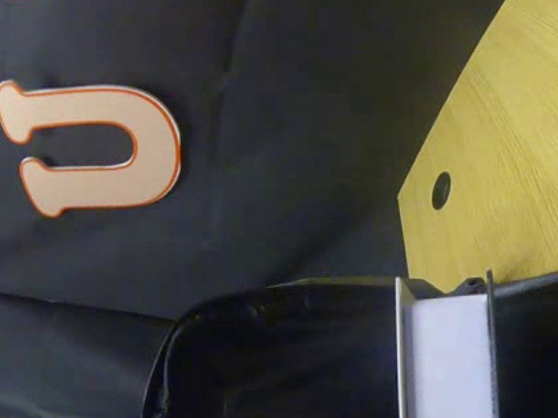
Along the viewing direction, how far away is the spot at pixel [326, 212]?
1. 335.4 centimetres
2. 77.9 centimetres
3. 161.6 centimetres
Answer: 2
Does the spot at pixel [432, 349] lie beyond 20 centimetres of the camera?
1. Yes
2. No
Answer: 2
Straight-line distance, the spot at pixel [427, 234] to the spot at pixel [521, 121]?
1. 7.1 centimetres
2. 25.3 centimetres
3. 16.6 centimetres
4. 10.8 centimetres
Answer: 2
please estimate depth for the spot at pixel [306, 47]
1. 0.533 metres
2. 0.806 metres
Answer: 1
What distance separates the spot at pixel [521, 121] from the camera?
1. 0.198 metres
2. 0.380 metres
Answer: 2
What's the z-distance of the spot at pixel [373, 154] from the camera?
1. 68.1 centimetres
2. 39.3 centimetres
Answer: 1
